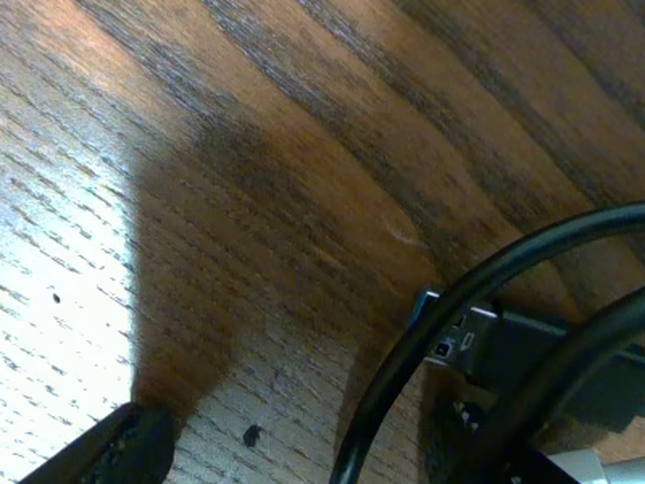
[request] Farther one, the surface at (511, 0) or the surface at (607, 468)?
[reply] The surface at (607, 468).
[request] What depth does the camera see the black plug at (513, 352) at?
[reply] Roughly 91 mm.
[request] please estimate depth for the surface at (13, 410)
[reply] Roughly 91 mm.
